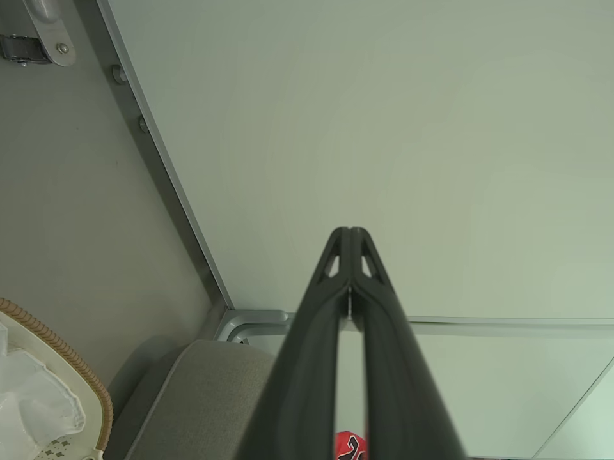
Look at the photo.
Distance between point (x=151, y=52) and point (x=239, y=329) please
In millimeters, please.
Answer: 747 millimeters.
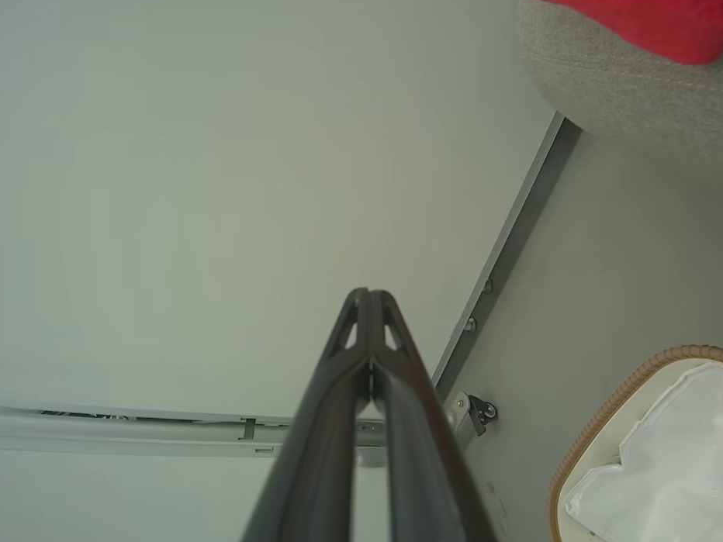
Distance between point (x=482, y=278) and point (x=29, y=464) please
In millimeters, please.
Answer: 903 millimeters.
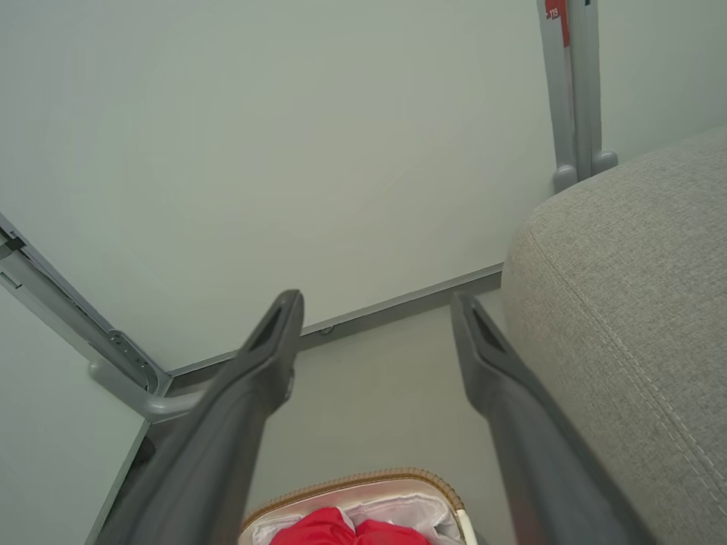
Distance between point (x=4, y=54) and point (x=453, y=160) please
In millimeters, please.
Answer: 703 millimeters.
